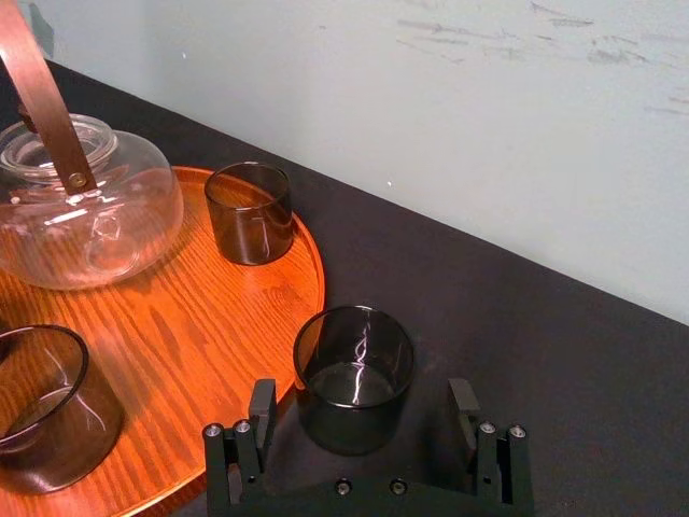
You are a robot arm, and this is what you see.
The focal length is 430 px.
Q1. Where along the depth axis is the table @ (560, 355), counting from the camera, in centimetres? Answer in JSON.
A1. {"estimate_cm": 29.6}

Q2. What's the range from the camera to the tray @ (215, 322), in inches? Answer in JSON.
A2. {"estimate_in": 11.9}

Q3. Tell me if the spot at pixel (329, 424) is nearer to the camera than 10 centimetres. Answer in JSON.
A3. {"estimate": false}

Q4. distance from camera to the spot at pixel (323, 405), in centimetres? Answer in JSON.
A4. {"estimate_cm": 20.8}

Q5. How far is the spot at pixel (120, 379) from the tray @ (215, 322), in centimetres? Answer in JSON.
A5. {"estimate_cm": 6.9}

